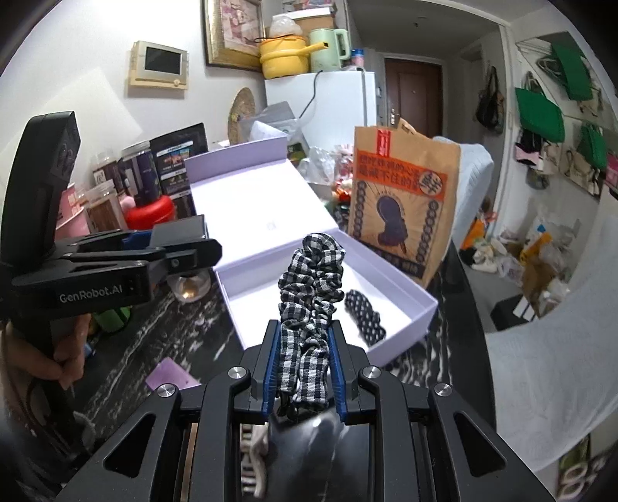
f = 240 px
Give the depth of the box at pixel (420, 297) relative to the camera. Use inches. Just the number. 11
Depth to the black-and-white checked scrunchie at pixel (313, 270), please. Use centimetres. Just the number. 13
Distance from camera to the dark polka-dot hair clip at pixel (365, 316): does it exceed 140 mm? yes
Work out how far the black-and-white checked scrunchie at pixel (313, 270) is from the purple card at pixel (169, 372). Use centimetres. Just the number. 25
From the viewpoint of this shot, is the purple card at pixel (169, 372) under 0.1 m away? no
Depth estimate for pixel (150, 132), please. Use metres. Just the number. 0.50
